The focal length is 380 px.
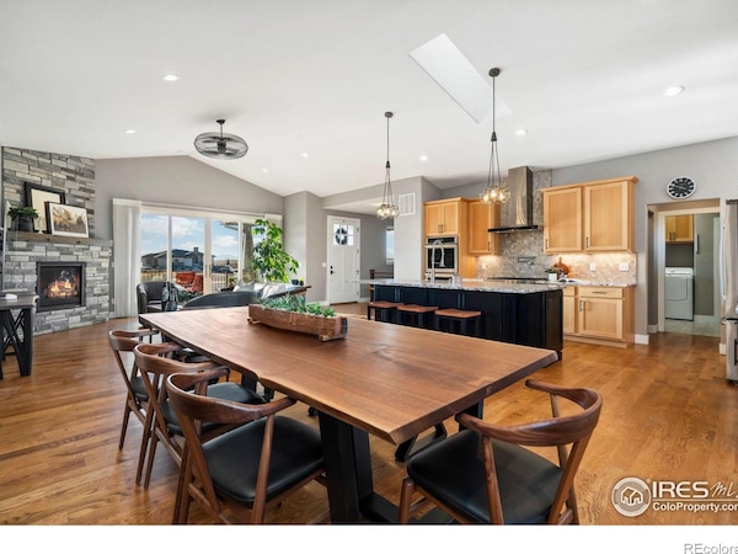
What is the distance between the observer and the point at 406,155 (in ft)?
20.5

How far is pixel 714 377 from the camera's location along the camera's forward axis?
3.63m

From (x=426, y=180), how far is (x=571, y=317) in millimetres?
3506

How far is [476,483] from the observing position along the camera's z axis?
1156 millimetres

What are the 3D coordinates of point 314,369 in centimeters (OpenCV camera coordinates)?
(-20, 33, 137)

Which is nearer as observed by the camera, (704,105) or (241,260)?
(704,105)

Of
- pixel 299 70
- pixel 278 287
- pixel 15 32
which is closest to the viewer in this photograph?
pixel 15 32

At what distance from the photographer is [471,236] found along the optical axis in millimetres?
6913

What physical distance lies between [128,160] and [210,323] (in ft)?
20.6

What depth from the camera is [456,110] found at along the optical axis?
4.60m

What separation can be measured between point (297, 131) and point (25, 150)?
13.4 feet

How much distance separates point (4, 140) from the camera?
17.3 feet

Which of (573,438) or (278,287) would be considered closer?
(573,438)

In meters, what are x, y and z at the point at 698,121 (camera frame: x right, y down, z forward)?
(3.79, -1.79, 4.37)

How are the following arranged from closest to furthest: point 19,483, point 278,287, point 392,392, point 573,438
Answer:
point 573,438
point 392,392
point 19,483
point 278,287

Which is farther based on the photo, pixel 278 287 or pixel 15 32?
pixel 278 287

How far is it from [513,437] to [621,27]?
340cm

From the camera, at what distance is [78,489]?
1834 millimetres

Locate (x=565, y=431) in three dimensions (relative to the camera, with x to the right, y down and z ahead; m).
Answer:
(0.48, 0.38, 0.94)

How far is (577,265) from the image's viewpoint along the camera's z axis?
19.5 feet

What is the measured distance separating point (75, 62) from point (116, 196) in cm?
427

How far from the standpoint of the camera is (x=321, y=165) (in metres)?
7.17

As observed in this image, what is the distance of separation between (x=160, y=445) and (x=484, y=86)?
14.7 ft
